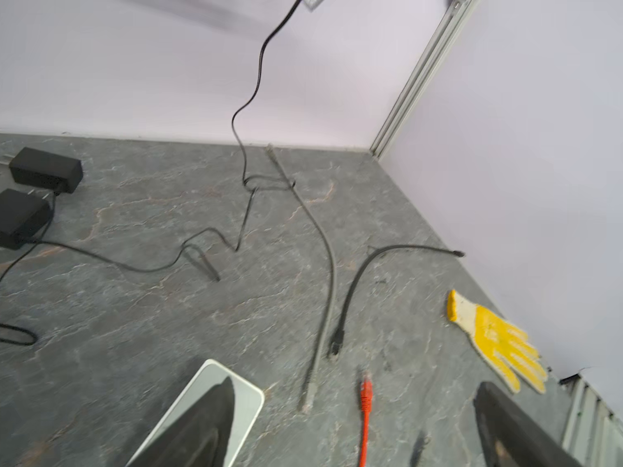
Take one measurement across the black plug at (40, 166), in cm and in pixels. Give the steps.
True span ≈ 3.9 cm
Edges: (36, 186), (44, 151)
Apparent span = √((44 − 36)² + (186 − 151)²) = 36 px
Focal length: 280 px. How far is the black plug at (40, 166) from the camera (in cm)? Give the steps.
Depth = focal length × true span / apparent span = 280 × 3.9 / 36 = 30.3 cm
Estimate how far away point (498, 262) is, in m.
0.674
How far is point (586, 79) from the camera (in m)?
0.514
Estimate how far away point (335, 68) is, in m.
0.585
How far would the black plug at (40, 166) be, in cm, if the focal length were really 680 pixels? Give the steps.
Depth = focal length × true span / apparent span = 680 × 3.9 / 36 = 73.7 cm
